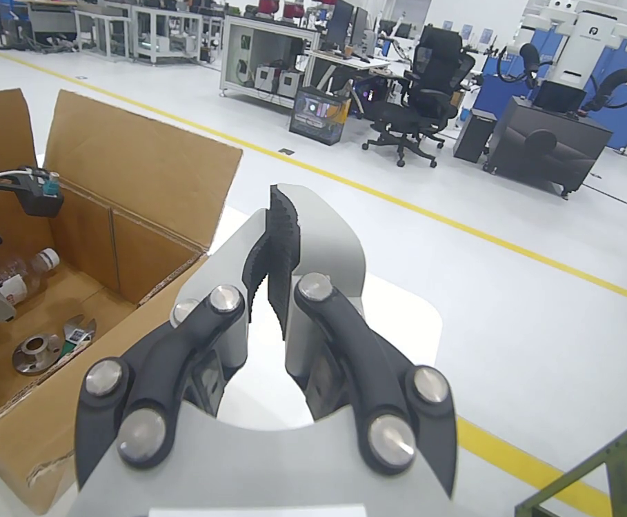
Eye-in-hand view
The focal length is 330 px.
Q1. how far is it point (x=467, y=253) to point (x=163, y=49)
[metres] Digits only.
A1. 4.67

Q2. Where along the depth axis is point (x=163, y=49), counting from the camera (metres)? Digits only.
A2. 4.11

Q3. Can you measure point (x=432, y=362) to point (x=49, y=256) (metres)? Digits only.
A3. 0.59

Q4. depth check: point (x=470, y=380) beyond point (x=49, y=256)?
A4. yes

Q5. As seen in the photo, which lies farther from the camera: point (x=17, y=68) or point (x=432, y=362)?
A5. point (x=17, y=68)

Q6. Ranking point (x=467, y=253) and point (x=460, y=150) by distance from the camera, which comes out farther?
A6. point (x=460, y=150)

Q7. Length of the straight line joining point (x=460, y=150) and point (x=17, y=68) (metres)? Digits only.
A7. 4.85

